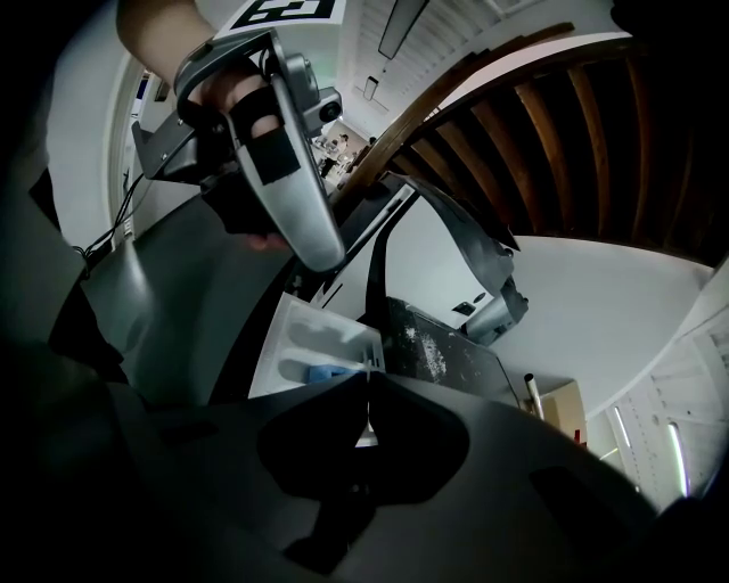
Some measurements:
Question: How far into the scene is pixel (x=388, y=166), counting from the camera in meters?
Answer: 1.431 m

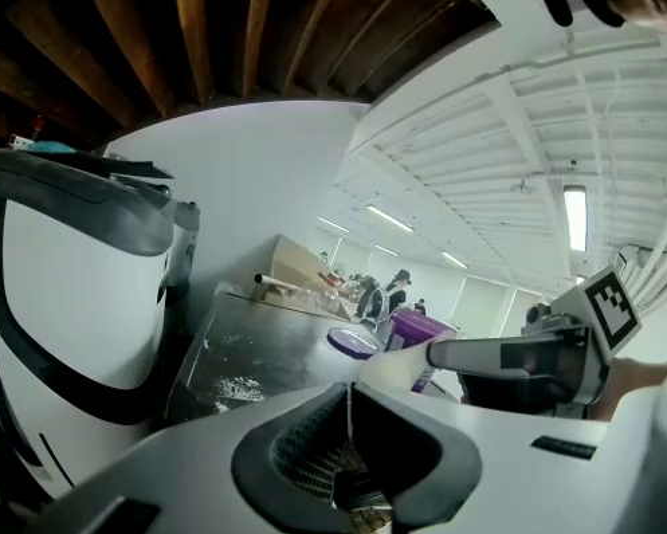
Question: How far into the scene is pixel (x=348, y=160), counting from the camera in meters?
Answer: 2.893 m

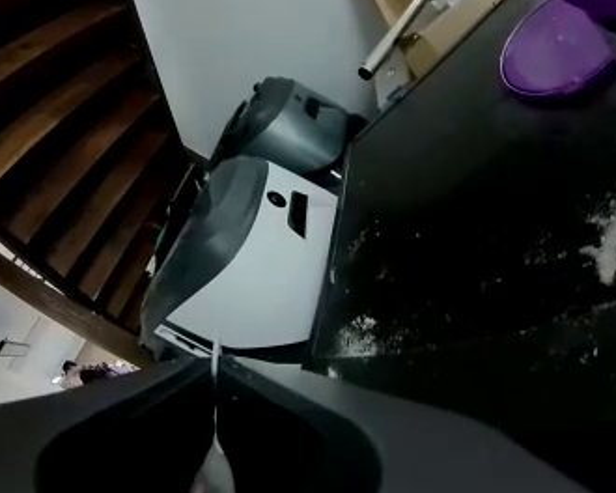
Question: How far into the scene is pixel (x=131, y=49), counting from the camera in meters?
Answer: 1.126 m

